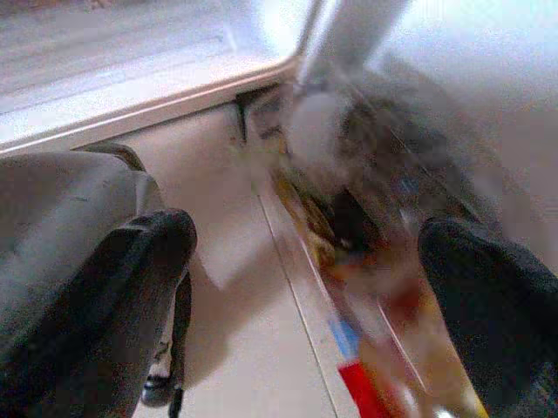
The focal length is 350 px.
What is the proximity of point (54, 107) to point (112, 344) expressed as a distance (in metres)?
0.29

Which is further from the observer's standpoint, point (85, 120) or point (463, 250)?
point (85, 120)

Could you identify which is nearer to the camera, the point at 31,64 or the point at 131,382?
the point at 131,382

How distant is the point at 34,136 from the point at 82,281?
10.86 inches

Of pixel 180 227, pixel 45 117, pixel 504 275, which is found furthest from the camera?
pixel 45 117

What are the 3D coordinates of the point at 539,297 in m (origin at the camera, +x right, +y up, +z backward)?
(0.045, -0.016, -0.061)

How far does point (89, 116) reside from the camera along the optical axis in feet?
0.94

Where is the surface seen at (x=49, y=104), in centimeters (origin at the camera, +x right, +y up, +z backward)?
(-18.7, 8.2, -28.8)

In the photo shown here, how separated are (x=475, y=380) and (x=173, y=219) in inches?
3.16

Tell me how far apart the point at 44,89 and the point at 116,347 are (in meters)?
0.31

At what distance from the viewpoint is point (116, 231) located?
76mm

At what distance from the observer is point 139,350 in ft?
0.23

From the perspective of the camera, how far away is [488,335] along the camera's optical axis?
7.3 cm

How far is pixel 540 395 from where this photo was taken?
0.06m

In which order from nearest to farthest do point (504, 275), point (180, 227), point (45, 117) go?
point (504, 275) → point (180, 227) → point (45, 117)

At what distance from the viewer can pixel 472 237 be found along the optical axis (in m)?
0.08

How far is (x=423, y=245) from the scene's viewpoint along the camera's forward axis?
0.10 m

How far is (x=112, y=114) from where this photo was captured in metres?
0.29

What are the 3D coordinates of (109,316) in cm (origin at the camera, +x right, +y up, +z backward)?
(-2.9, -1.9, -6.0)

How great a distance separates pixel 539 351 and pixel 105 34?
36.6cm

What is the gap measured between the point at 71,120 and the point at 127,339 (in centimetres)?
27.1

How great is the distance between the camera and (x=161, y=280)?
8.2cm

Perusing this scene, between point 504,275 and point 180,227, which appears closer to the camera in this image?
point 504,275
